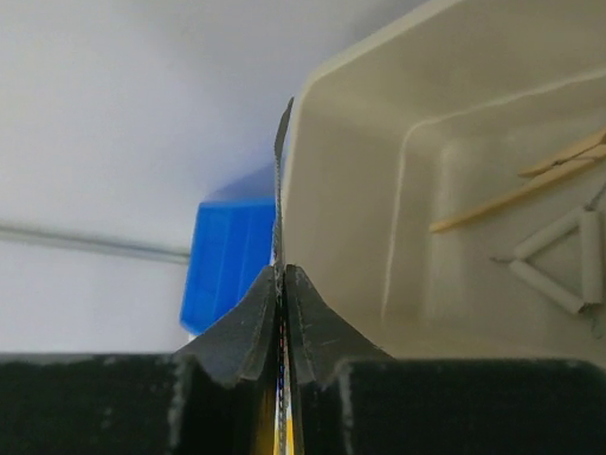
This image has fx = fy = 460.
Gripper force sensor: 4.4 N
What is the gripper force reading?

4.4 N

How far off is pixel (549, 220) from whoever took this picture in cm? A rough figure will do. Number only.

32

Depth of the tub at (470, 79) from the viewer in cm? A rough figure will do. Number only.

31

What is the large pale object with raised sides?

It is a cream-coloured plastic bin.

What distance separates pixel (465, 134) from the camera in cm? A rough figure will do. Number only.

38

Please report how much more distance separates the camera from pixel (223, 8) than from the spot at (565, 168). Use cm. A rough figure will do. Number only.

6

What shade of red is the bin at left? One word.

Blue

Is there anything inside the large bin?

Yes, a few items.

